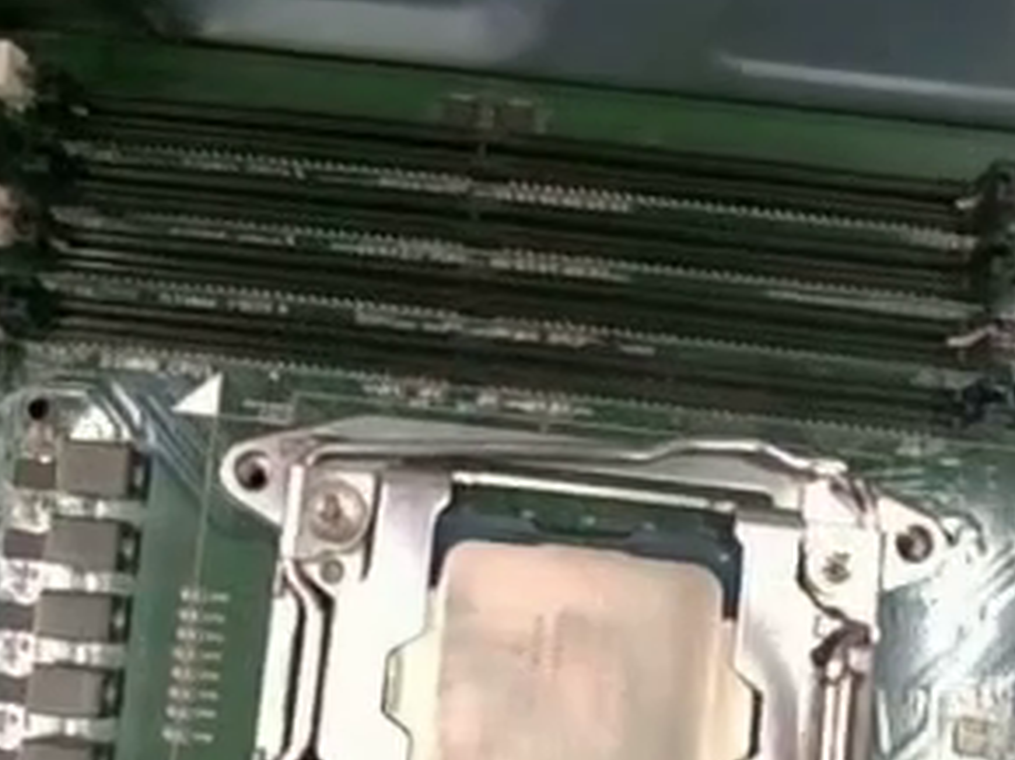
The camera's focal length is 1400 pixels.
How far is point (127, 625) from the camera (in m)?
0.19
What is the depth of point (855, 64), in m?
0.19
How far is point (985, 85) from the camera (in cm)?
19.5
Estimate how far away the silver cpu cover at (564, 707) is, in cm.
19.1
